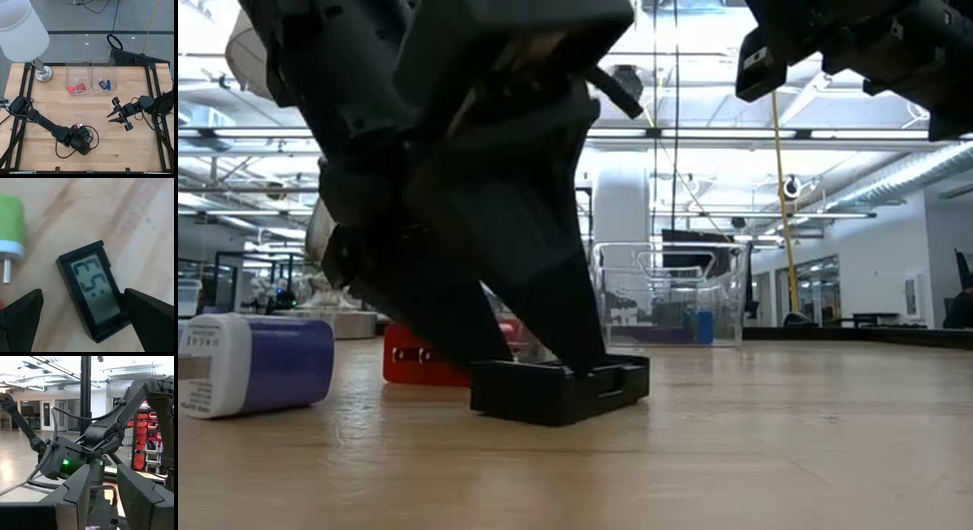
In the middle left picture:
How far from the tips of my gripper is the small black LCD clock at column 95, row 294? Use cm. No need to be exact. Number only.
1
